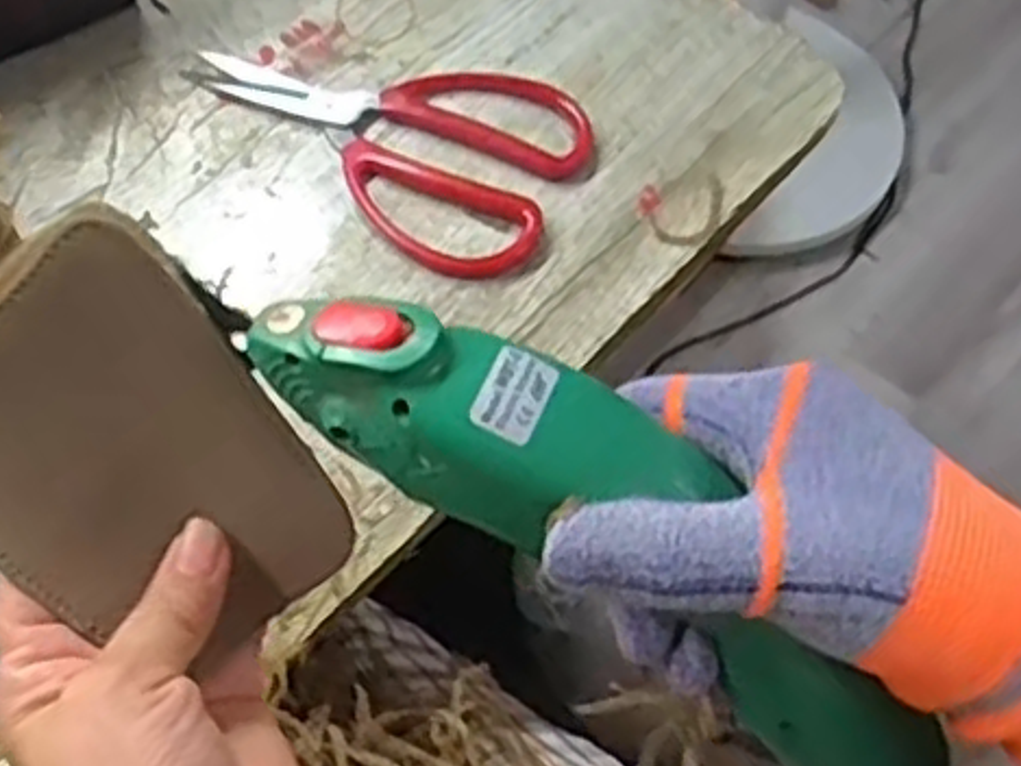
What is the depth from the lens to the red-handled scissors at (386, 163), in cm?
55.8
